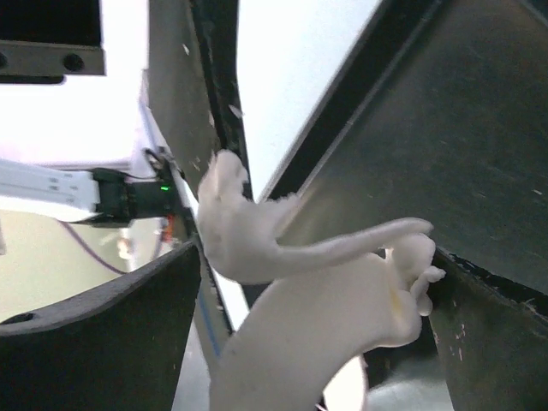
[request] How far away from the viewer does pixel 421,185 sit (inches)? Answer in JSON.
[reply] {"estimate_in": 8.4}
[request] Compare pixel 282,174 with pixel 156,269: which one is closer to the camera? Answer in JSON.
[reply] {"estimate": "pixel 156,269"}
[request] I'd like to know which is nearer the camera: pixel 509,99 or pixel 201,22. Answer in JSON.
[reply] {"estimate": "pixel 201,22"}
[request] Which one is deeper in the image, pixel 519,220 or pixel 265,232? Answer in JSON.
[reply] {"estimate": "pixel 519,220"}
